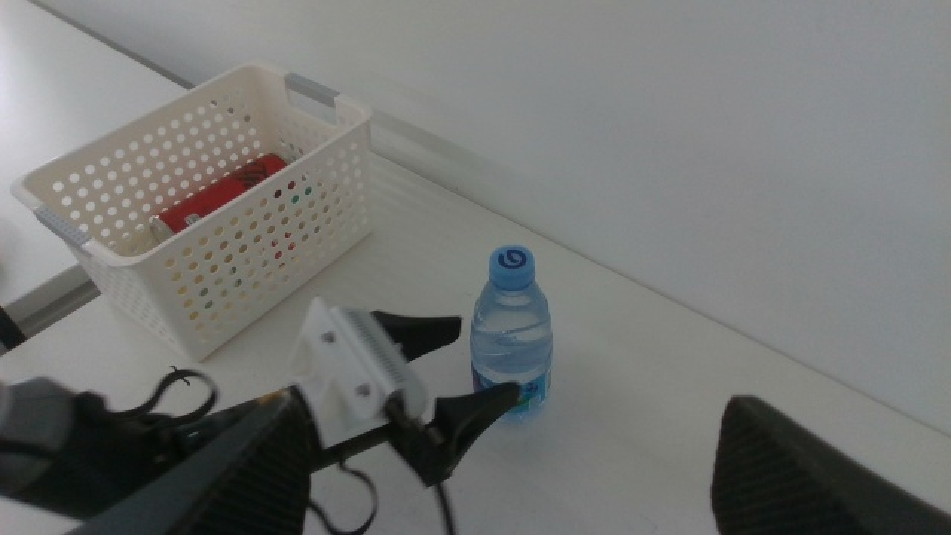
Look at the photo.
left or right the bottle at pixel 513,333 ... right
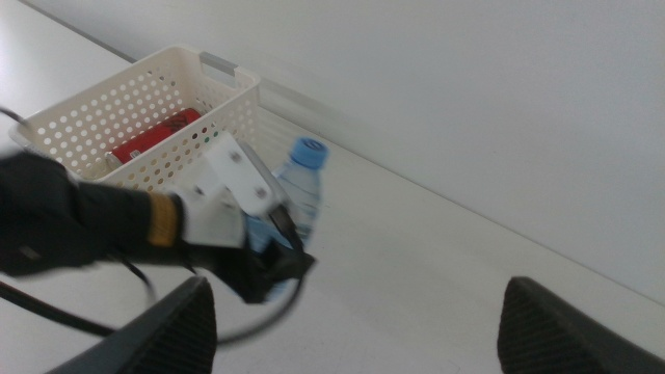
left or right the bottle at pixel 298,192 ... left
